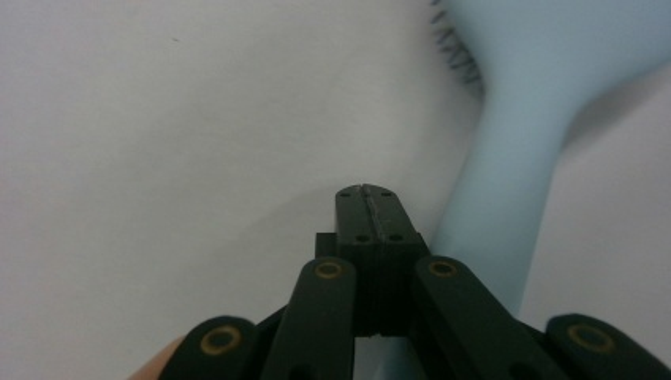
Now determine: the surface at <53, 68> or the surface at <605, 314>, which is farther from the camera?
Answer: The surface at <53, 68>
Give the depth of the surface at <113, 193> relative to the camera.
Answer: 12.5 centimetres
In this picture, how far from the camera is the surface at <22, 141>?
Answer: 13.2 centimetres
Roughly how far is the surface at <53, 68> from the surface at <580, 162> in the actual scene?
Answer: 19.9 centimetres
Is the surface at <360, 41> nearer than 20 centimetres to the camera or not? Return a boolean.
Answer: True
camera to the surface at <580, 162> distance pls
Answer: 11.2 centimetres
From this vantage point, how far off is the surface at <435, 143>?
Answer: 11.8 centimetres
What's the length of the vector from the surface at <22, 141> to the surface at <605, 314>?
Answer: 21.4 centimetres
